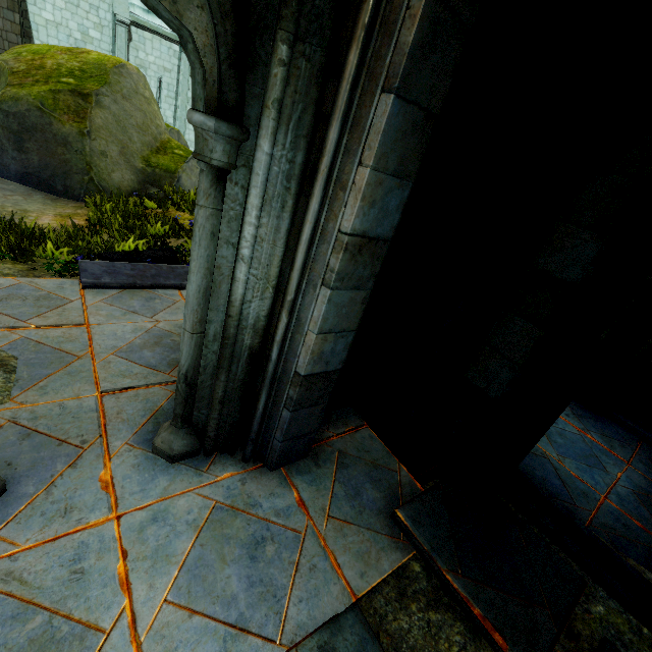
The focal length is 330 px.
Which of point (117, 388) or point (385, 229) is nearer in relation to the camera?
point (385, 229)

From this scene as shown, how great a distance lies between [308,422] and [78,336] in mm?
2514

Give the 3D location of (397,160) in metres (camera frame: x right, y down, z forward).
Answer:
(0.36, -0.83, 1.63)

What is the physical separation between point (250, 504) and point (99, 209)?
6959 millimetres

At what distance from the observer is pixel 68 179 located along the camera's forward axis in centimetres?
776

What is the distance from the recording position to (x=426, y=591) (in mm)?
2150

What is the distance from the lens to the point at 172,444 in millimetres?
2354

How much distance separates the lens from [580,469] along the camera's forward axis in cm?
384

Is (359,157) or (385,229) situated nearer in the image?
(359,157)

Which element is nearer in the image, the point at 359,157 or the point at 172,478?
the point at 359,157

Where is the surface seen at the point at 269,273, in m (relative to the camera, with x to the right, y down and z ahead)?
(-0.33, -0.30, 1.89)

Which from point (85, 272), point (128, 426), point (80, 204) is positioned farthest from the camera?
point (80, 204)

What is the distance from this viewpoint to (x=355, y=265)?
73.2 inches

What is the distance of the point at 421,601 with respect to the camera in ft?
6.89

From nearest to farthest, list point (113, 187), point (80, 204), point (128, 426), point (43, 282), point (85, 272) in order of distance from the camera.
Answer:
1. point (128, 426)
2. point (43, 282)
3. point (85, 272)
4. point (80, 204)
5. point (113, 187)

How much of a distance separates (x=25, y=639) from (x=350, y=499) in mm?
1884

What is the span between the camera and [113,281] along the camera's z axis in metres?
4.15

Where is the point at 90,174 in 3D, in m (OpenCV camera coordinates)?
(-5.66, -3.63, 7.82)

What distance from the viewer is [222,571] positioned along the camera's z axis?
6.25ft

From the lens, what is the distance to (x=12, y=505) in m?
1.88

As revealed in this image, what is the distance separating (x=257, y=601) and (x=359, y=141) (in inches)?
98.5

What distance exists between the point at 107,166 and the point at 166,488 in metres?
9.21

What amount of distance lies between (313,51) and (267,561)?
2736 mm
